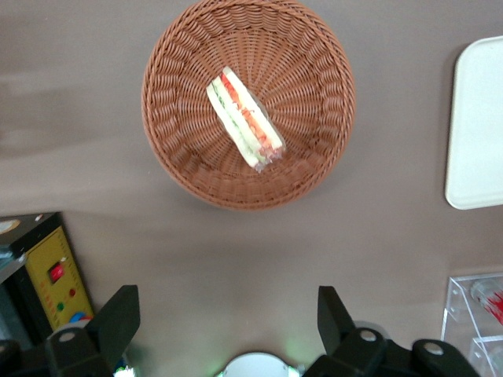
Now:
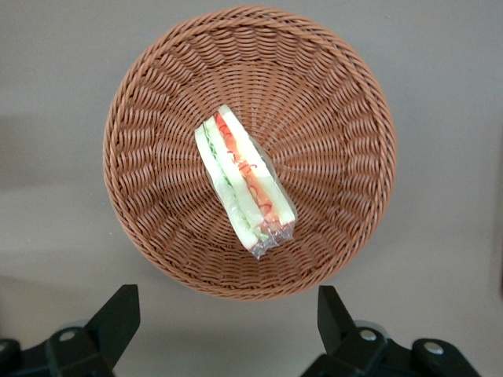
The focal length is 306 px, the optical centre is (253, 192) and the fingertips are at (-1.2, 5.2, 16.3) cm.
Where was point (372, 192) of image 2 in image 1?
[340, 124]
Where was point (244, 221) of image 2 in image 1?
[248, 149]
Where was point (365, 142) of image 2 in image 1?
[333, 87]
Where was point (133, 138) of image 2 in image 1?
[161, 97]
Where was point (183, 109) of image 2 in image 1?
[195, 72]
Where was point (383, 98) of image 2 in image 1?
[343, 53]
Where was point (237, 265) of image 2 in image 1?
[245, 187]
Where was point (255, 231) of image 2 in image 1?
[256, 154]
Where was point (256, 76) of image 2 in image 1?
[248, 41]
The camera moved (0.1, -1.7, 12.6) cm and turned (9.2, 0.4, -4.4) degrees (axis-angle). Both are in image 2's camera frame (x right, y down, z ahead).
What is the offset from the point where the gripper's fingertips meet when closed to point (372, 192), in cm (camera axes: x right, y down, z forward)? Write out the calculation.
Same point in image 1: (340, 124)
Lens distortion: small
With the camera's turn undone = (340, 124) rotated by (-9.2, -0.4, 4.4) degrees = (339, 181)
Shift in x = 339 - 372 = -33 px
Pixels from centre = 339 - 253 = 86 px
Depth = (focal length * move right - pixels from centre * move ahead) / shift = (306 * 0.1 - 86 * 12.6) / (-33) = (30.6 - 1083.6) / (-33) = -1053 / (-33) = 31.9 cm
Right of the camera: about 12.5 cm
Down from the camera: about -0.1 cm
Offset = (right, down, depth) - fingertips = (12.5, -0.1, 31.9) - (-1.2, 5.2, 16.3) = (13.7, -5.3, 15.6) cm
Would closing now pinch that exact spot? no
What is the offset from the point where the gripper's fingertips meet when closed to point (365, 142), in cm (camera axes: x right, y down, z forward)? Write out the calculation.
Same point in image 1: (333, 87)
Lens distortion: small
With the camera's turn undone = (333, 87) rotated by (-9.2, -0.4, 4.4) degrees = (333, 146)
Shift in x = 333 - 365 = -32 px
Pixels from centre = 333 - 253 = 80 px
Depth = (focal length * move right - pixels from centre * move ahead) / shift = (306 * 0.1 - 80 * 12.6) / (-32) = (30.6 - 1008) / (-32) = -977.4 / (-32) = 30.5 cm
Right of the camera = (x - centre x) * depth / focal length = (365 - 253) * 30.5 / 306 = 11.2 cm
Down from the camera = (y - centre y) * depth / focal length = (142 - 192) * 30.5 / 306 = -5.0 cm
Offset = (right, down, depth) - fingertips = (11.2, -5.0, 30.5) - (-1.2, 5.2, 16.3) = (12.4, -10.2, 14.2) cm
Would closing now pinch that exact spot? no
